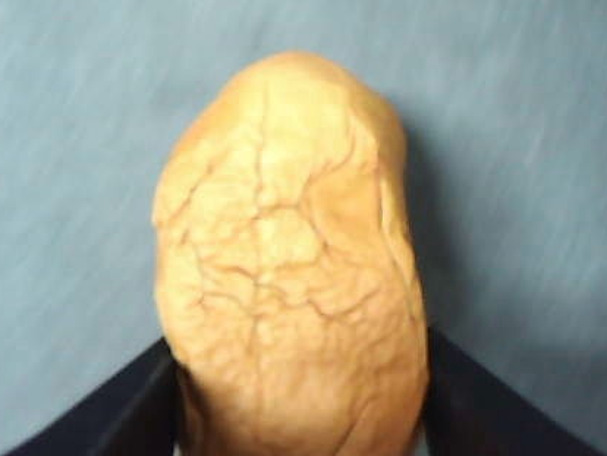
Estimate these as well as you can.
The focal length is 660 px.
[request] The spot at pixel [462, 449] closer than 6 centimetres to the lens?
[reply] no
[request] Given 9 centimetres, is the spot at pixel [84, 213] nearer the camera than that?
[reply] no
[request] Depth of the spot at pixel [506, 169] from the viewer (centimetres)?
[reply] 15.3
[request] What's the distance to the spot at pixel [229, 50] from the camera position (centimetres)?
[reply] 15.9
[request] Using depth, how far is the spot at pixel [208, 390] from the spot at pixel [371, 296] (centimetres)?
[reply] 3.0
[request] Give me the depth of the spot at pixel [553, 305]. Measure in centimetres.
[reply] 15.1
